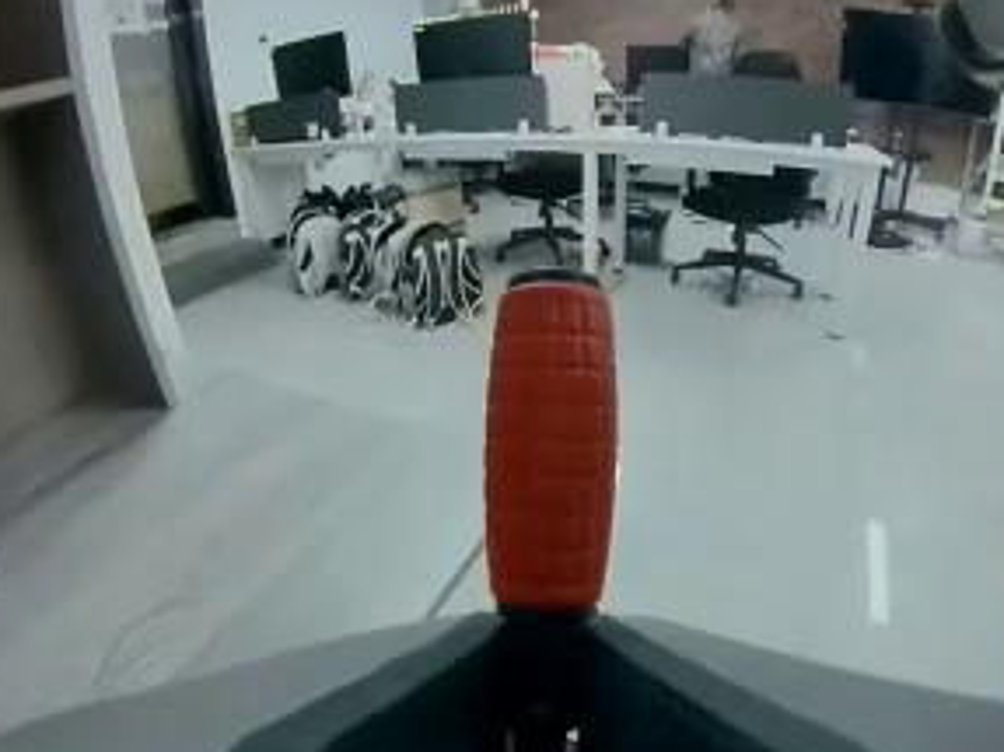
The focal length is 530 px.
length of the red handle (centimeters):
6
